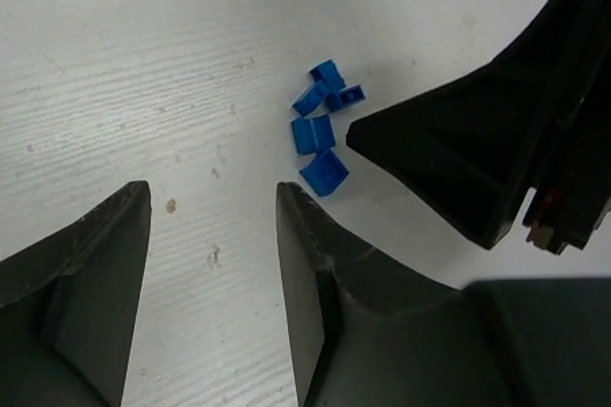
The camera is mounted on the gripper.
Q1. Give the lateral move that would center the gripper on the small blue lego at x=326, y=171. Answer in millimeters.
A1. Right: 45 millimeters.

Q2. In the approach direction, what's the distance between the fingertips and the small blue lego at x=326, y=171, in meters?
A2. 0.058 meters.

